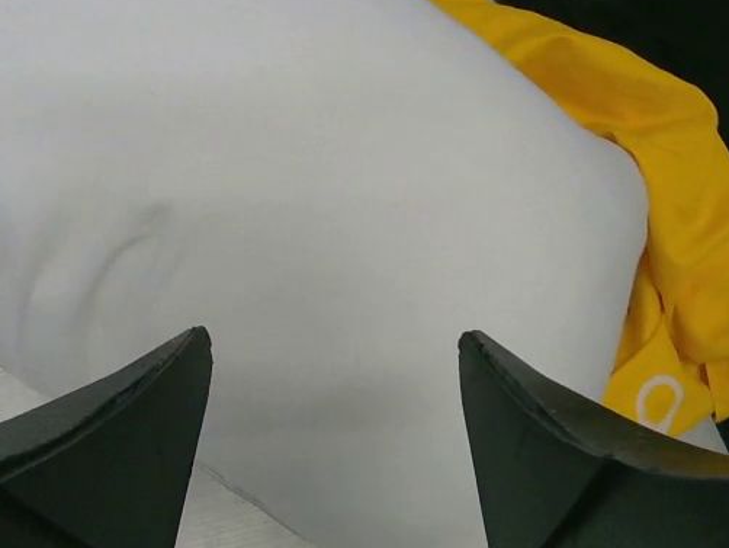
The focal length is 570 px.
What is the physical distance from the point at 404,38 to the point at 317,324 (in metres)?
0.135

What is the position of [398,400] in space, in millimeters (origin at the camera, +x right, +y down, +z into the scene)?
(14, 54, 243)

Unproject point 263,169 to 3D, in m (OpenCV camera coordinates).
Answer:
(-0.039, -0.040, 0.219)

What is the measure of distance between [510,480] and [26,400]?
34.3 cm

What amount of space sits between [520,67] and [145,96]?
1.003ft

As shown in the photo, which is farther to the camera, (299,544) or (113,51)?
(299,544)

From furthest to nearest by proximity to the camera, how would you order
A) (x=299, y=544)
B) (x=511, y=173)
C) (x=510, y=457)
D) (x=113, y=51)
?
1. (x=299, y=544)
2. (x=511, y=173)
3. (x=113, y=51)
4. (x=510, y=457)

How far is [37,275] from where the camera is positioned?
0.688 ft

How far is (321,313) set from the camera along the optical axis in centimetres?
22.7

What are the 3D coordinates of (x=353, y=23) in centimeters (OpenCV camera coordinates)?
(-0.5, -10.9, 24.8)

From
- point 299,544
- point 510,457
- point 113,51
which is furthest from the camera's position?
point 299,544

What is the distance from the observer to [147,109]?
0.678 feet

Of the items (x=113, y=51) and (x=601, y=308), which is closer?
(x=113, y=51)

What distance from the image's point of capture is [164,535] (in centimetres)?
11.3

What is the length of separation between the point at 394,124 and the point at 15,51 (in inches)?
5.67

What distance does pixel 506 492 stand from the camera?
0.104 metres

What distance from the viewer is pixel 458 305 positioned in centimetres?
24.9

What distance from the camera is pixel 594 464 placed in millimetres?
67

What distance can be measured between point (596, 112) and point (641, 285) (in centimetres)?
13.3

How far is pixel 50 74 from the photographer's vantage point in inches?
7.86

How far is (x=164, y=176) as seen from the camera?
0.682ft

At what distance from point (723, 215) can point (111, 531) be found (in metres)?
0.445

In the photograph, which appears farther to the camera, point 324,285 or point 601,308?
point 601,308
